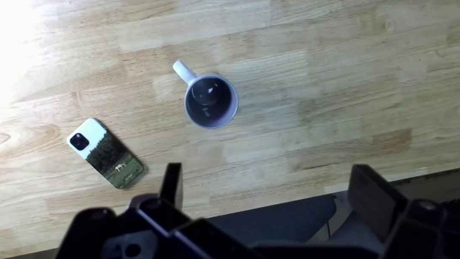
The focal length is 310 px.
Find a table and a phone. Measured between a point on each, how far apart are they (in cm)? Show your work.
Table: at (339, 102), depth: about 63.5 cm
Phone: at (105, 153), depth: about 61.9 cm
Gap in the image plane: about 48.1 cm
Depth gap = 63.5 - 61.9 = 1.6 cm
Total distance = sqrt(gap in the image plane^2 + depth gap^2) = sqrt(48.1^2 + 1.6^2) = 48.1 cm
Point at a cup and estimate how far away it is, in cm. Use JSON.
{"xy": [211, 102], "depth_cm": 59.7}
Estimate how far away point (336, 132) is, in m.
0.656
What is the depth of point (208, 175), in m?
0.663
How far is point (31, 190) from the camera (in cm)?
64.0
